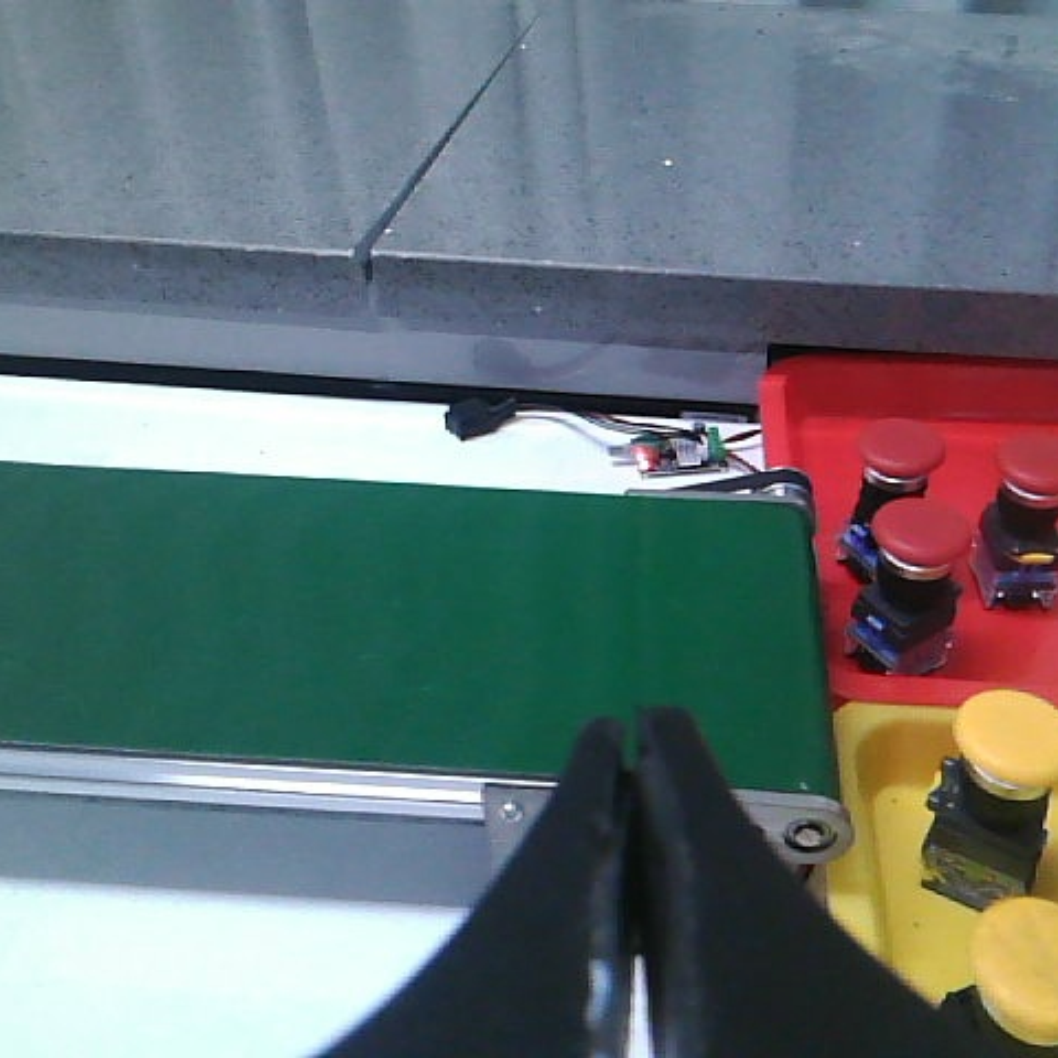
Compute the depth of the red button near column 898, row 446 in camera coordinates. 47 centimetres
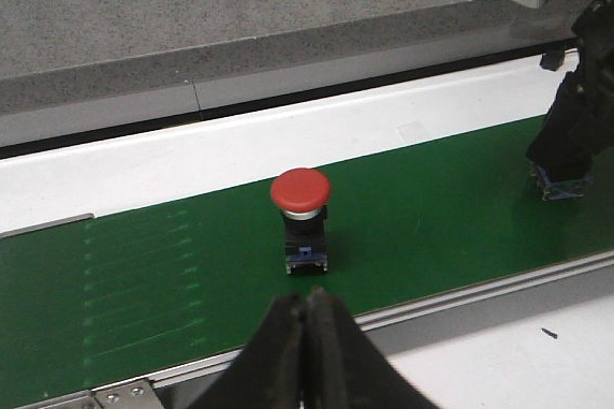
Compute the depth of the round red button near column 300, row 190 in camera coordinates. 33 centimetres
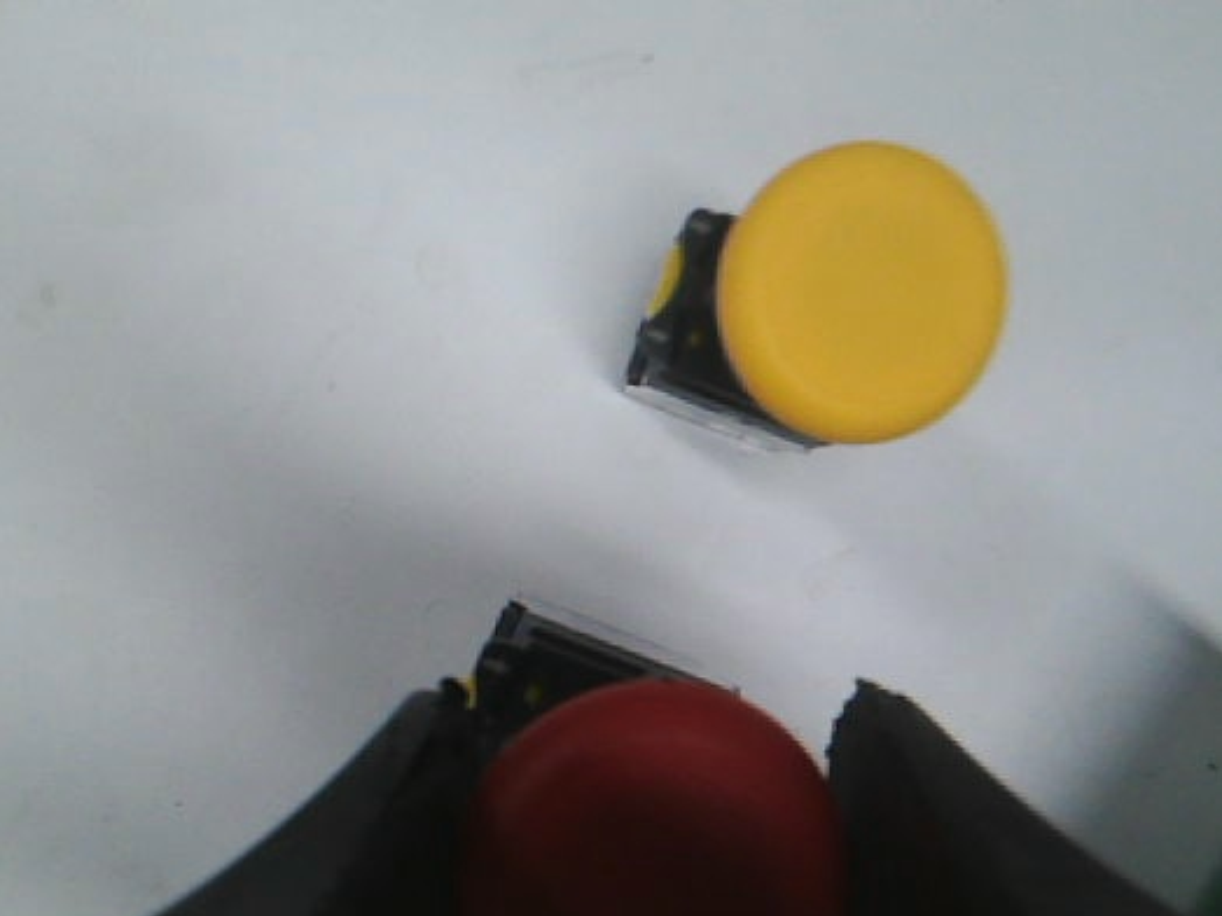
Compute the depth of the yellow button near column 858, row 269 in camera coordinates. 14 centimetres
